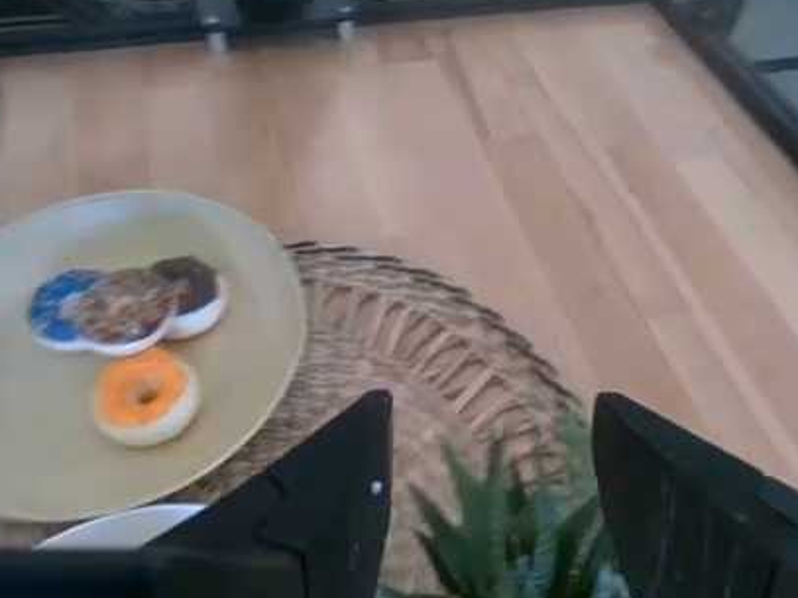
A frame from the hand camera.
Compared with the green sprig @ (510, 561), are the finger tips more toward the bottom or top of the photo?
top
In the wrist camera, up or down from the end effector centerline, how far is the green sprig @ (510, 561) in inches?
3.6 down
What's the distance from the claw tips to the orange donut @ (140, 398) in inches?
10.2
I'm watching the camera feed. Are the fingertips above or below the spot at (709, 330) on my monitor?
below
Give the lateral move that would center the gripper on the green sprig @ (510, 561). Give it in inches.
0.5 right
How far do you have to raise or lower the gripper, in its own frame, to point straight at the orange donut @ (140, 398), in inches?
3.5 down
